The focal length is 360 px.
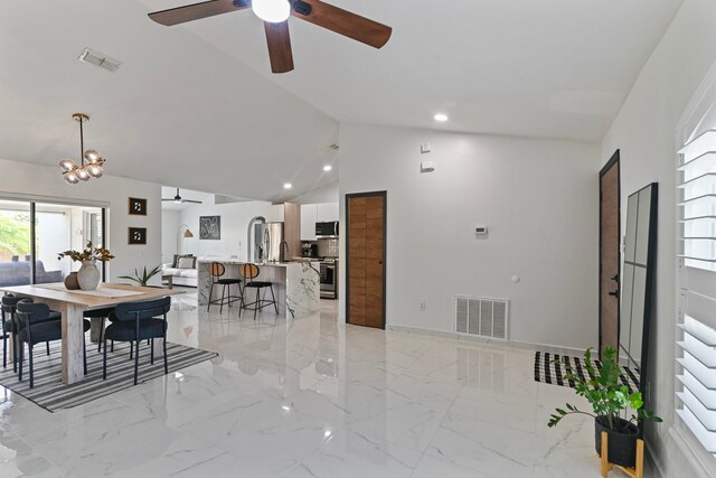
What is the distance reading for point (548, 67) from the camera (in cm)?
256

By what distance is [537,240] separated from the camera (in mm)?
4441

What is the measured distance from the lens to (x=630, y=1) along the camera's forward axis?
177cm

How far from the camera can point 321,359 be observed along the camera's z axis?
4.12 meters

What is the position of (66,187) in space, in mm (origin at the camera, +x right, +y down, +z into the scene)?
(-4838, -854, 5922)

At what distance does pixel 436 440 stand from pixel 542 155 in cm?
355

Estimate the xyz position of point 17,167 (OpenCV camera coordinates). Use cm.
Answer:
(-512, -108, 536)

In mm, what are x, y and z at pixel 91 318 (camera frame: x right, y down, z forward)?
(-3310, 985, 4426)

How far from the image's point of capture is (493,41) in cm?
239

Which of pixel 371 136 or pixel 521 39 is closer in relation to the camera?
pixel 521 39

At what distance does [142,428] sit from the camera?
101 inches

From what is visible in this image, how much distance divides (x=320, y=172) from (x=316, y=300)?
328 cm

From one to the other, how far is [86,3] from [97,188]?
14.2 feet

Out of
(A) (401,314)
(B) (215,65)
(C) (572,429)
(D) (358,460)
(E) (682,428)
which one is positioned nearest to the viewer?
(E) (682,428)

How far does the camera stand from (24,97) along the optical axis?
3.95m

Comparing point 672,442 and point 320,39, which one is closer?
point 672,442

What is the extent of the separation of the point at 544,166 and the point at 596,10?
2.72m

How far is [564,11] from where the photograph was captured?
6.37ft

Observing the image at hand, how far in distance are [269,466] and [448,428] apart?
4.21 feet

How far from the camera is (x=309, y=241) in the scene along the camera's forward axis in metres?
9.73

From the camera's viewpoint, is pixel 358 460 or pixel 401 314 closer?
pixel 358 460

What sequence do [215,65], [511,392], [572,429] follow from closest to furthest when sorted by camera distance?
[572,429]
[511,392]
[215,65]

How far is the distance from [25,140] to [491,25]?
5976mm
